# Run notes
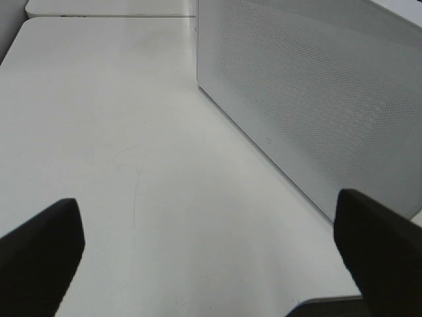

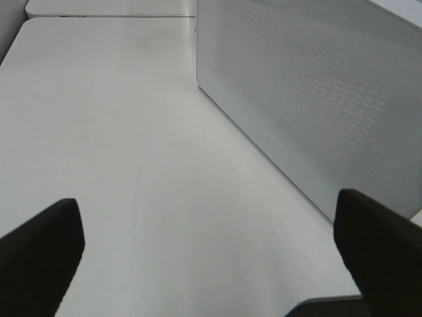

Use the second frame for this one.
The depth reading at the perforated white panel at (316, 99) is 13.0 inches.
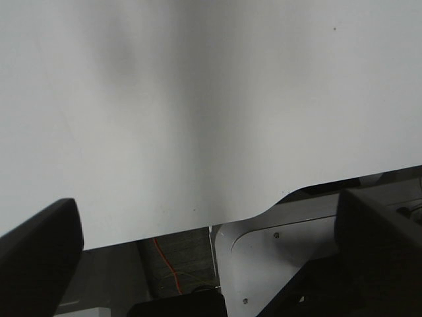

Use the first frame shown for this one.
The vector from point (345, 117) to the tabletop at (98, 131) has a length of 13.1 inches.
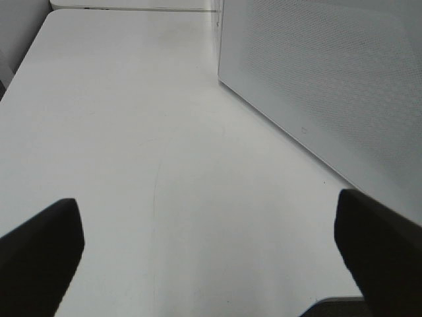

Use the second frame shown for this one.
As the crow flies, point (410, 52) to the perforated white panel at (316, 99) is 4.1 inches.
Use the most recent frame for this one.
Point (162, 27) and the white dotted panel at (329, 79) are 16.9 inches apart.
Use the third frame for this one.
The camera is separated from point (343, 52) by 10.5 inches.
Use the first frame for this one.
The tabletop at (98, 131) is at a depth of 18.7 inches.
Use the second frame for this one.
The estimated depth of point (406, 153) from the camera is 10.6 inches.
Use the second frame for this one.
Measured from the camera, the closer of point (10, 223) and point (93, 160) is point (10, 223).
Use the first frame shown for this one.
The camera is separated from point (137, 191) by 16.2 inches.
